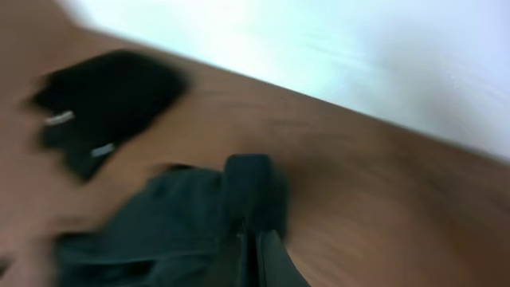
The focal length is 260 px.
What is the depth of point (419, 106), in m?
0.457
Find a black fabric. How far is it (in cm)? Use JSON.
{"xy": [117, 88], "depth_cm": 56.8}
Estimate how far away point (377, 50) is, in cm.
40.7
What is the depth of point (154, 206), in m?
0.512
